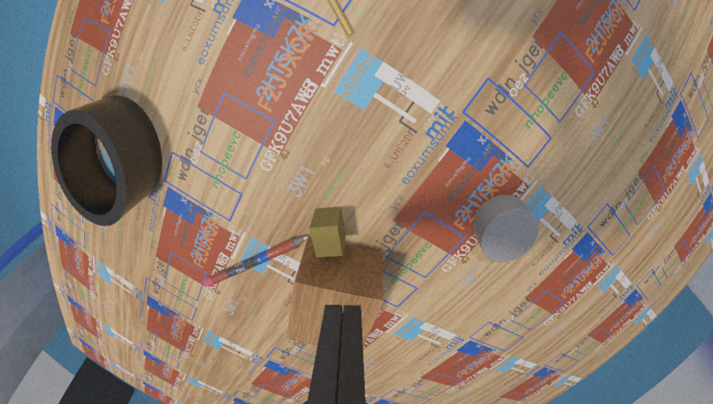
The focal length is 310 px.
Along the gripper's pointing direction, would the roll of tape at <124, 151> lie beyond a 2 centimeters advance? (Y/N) Y
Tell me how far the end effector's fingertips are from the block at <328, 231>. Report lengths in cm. 7.0 centimeters, roughly.
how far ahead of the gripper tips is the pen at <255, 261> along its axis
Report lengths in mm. 90 millimeters in the pointing direction.
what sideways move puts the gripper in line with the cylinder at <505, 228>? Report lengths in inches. About 4.4 inches to the right, I think.
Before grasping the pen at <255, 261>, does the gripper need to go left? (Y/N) Y
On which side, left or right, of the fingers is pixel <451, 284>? The answer is right.
